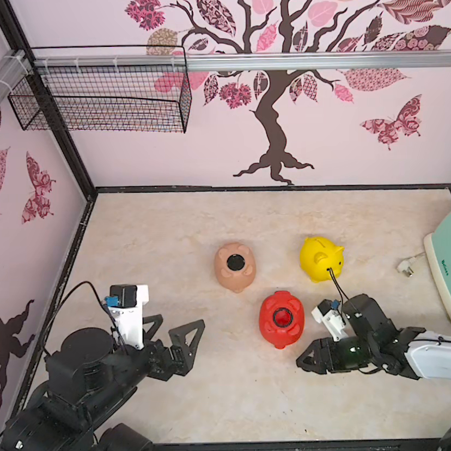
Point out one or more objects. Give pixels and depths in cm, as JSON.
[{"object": "black wire basket", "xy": [61, 101], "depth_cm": 122.7}]
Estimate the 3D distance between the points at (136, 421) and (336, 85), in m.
0.919
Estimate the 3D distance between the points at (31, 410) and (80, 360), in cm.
9.2
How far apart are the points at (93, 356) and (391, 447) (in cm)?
63.0
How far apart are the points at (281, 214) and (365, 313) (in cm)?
52.1
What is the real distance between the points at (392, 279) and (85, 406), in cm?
79.5
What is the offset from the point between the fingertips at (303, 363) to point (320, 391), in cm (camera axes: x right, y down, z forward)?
3.7, 6.2, 0.2
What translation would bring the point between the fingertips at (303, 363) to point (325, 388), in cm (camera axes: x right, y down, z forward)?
4.9, 5.6, 0.5
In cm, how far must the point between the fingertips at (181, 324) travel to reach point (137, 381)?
13.2
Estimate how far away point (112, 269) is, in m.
1.050
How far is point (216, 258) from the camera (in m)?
0.979
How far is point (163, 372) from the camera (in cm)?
56.6
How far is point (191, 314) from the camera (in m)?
0.969
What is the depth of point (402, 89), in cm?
104.0
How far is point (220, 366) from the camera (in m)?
0.889
